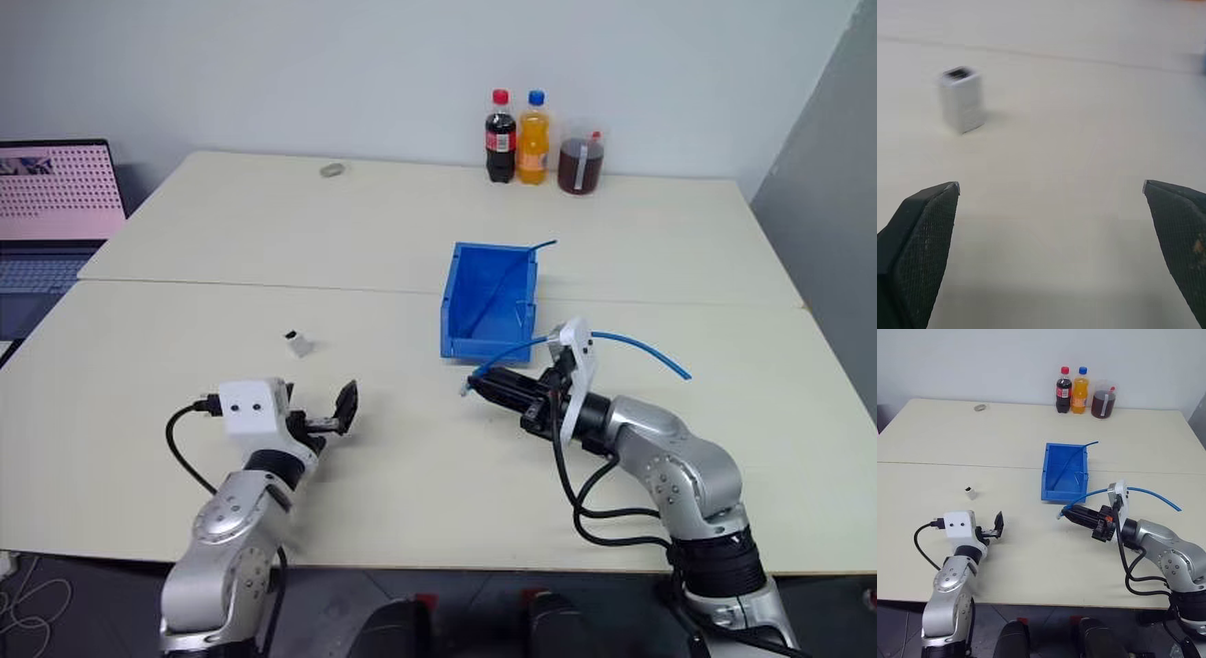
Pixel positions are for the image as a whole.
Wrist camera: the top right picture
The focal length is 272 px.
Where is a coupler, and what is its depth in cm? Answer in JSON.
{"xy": [962, 99], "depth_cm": 15.7}
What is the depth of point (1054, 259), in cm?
10.9
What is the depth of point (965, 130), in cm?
17.5
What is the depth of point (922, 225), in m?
0.069
